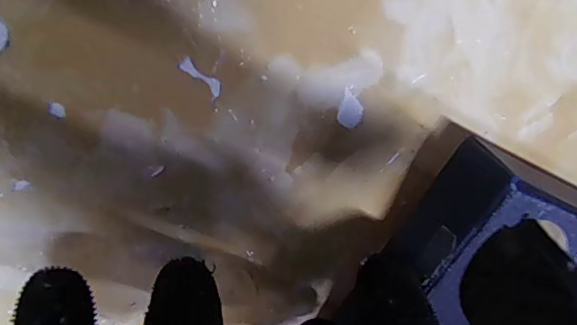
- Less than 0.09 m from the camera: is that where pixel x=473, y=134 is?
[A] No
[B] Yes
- A
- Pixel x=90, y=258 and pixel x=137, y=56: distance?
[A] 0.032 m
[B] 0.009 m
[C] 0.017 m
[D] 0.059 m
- D
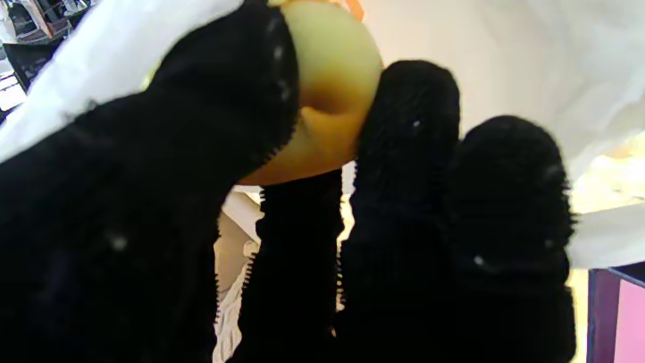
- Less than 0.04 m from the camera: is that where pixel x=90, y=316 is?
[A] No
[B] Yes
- A
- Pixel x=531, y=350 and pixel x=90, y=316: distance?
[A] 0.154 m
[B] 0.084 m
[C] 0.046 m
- B
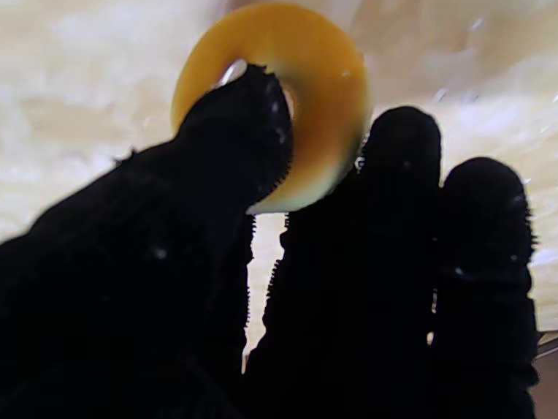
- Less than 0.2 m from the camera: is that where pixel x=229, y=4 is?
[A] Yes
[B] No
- A
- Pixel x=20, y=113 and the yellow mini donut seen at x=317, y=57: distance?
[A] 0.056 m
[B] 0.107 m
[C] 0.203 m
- B
